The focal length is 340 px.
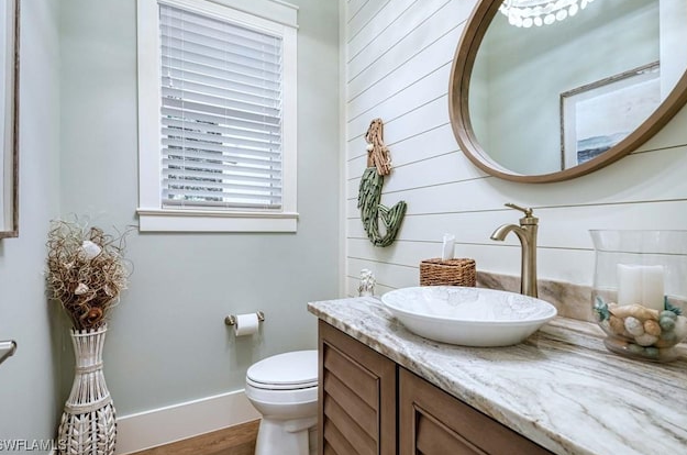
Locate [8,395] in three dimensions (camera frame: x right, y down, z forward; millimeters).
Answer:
(-1070, 535, 1082)

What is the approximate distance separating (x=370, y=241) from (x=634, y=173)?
122cm

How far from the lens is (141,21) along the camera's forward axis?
1.73 metres

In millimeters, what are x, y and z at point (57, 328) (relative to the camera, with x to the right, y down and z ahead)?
(-1327, 466, 1571)

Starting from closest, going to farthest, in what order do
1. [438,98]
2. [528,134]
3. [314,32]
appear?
[528,134] → [438,98] → [314,32]

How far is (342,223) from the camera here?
7.38ft

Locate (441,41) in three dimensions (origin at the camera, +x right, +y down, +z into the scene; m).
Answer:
(0.41, -0.78, 1.40)

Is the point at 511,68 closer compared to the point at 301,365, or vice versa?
the point at 511,68

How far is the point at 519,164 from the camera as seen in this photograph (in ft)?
3.69

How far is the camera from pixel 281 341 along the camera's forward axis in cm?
209

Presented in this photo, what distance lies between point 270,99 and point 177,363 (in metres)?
1.60

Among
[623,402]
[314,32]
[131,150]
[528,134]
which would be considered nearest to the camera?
[623,402]

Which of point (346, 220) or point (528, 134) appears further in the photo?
point (346, 220)

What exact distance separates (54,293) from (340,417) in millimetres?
1344

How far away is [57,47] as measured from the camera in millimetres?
1558

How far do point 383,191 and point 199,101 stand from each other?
1136mm

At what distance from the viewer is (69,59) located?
1.60 m

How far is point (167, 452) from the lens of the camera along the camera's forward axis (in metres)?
1.72

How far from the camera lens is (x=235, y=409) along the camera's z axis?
6.40ft

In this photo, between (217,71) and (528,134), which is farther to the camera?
(217,71)

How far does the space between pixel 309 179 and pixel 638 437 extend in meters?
1.92

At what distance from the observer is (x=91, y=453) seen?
4.82 ft

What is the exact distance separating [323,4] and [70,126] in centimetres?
165
